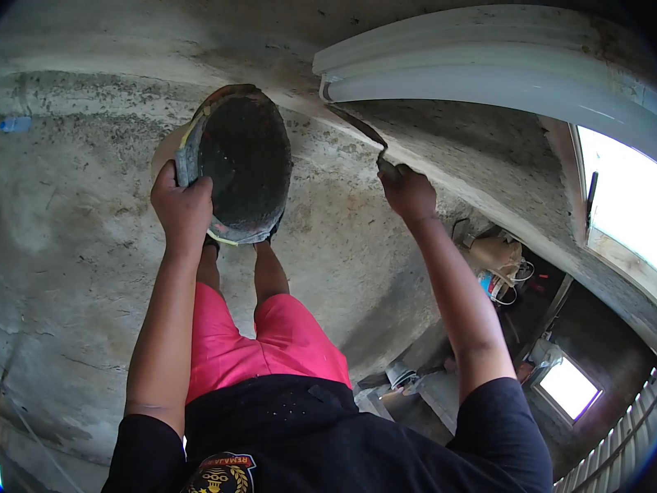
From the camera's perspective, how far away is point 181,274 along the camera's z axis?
264 mm

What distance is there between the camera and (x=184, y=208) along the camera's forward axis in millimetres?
257

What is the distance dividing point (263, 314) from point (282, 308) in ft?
0.19

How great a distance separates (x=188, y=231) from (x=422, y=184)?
0.40 meters

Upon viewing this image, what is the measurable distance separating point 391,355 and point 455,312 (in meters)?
2.02

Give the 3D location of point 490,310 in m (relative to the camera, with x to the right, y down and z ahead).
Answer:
(0.254, 0.097, 0.327)

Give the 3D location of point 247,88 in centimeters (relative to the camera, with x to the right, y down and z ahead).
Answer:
(-12.9, -26.3, 34.4)

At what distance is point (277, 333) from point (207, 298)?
20.0cm

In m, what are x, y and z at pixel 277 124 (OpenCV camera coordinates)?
(-0.103, -0.256, 0.481)

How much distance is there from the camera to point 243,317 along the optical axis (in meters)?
1.31

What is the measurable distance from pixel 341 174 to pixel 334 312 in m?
0.85

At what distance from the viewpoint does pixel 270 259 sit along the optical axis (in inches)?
37.85

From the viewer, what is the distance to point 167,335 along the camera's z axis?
0.810ft

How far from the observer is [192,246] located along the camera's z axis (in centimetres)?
27.2

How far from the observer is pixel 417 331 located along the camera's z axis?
7.158 feet

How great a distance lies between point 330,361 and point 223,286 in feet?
2.88

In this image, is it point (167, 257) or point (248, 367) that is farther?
point (248, 367)

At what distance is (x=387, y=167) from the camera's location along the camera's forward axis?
19.18 inches

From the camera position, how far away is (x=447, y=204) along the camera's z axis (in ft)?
5.01
